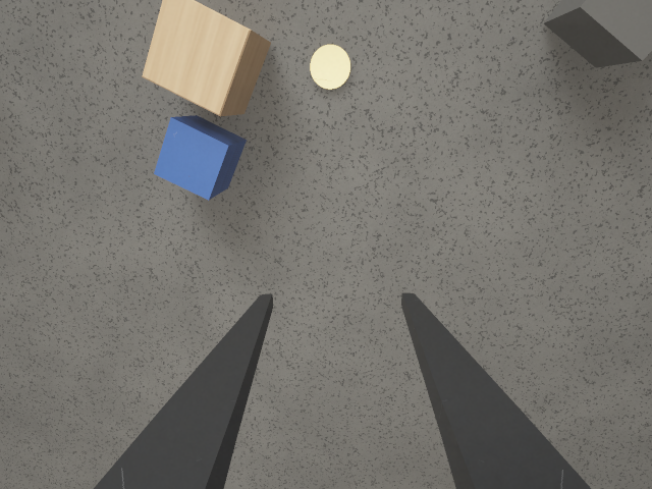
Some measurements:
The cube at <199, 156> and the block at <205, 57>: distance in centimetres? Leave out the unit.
4.0
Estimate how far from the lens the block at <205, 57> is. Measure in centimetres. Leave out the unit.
15.0
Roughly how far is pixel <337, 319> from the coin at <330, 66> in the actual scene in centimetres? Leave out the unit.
13.2
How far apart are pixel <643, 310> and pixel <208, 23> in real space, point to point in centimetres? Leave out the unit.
24.7
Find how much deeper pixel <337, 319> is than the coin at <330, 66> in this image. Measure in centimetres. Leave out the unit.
4.7
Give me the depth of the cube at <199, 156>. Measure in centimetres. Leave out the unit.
17.0
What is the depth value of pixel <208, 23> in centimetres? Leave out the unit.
14.5
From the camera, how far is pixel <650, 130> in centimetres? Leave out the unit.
17.4
